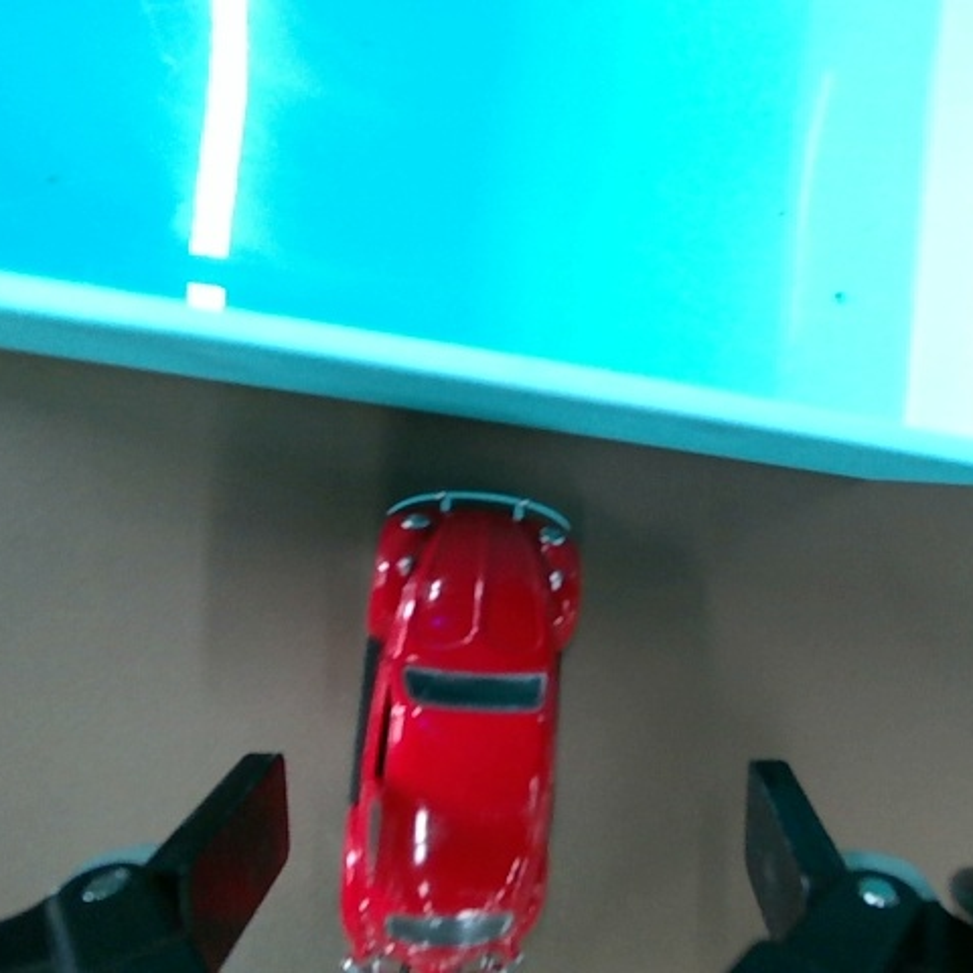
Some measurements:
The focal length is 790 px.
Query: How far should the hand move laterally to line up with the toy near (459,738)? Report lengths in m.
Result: Probably 0.013 m to the left.
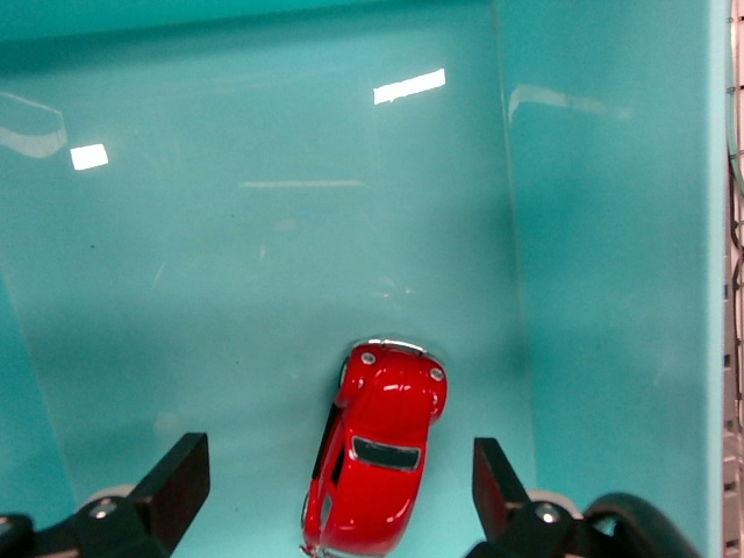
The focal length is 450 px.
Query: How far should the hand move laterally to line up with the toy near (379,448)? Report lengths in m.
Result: Probably 0.013 m to the right.
